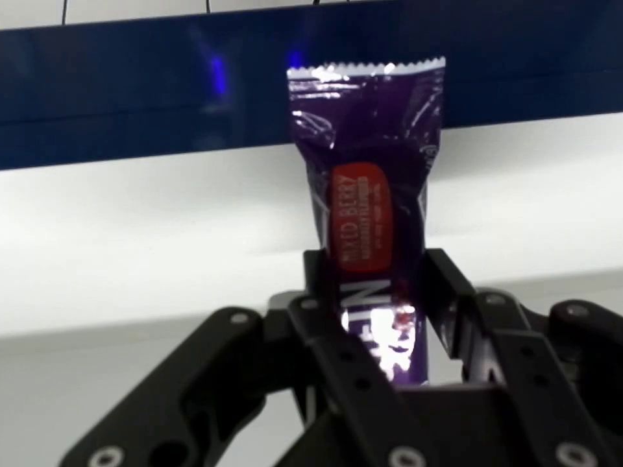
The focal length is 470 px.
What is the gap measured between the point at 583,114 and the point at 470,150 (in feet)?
0.145

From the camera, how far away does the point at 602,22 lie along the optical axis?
0.215m

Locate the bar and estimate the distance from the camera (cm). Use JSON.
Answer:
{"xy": [363, 216], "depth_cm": 15.0}

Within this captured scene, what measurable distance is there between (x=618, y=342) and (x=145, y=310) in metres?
0.324

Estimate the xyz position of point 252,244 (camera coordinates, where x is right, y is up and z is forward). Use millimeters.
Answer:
(-35, -7, 272)

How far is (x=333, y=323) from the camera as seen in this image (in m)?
0.115

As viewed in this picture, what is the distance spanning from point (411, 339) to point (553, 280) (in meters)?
0.344

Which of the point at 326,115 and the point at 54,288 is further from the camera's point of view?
the point at 54,288

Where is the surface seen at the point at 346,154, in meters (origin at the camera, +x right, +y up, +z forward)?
(0.011, 0.024, 0.145)

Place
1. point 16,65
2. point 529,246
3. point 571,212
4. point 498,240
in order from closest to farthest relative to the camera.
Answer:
point 16,65, point 571,212, point 498,240, point 529,246

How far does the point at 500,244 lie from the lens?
1.092 ft

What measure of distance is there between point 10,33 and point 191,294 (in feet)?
0.656

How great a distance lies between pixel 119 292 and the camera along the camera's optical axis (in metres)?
0.322

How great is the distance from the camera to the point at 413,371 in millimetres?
165

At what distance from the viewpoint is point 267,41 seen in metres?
0.206

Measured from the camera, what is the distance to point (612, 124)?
20.3 cm

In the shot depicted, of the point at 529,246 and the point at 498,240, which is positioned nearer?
the point at 498,240

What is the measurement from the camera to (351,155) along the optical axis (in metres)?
0.145
